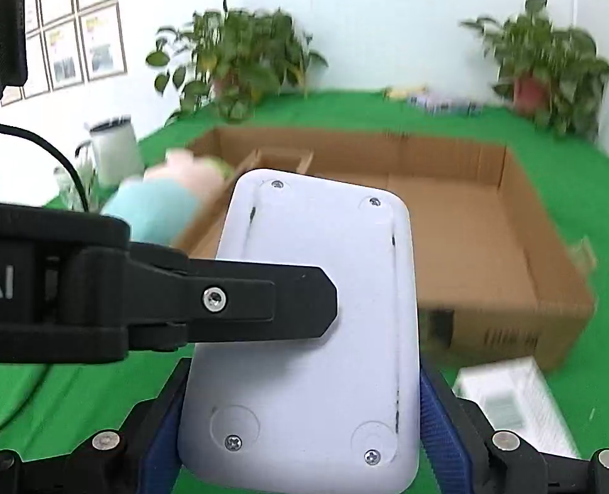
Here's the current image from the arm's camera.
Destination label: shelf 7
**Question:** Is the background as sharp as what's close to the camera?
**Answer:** No, the background is blurrier than the white device up close.

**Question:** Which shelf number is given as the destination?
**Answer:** The destination is shelf 7.

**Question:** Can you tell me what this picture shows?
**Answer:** A white device with screws in its corners is held up close by black gripper parts, in front of a green-covered table with an open brown box, potted plants and a few other items.

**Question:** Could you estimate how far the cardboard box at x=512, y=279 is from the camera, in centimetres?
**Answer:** 38.7

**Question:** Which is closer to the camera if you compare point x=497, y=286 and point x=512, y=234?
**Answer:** point x=497, y=286

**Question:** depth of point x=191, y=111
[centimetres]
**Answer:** 116.0

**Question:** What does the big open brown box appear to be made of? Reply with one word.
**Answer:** Cardboard

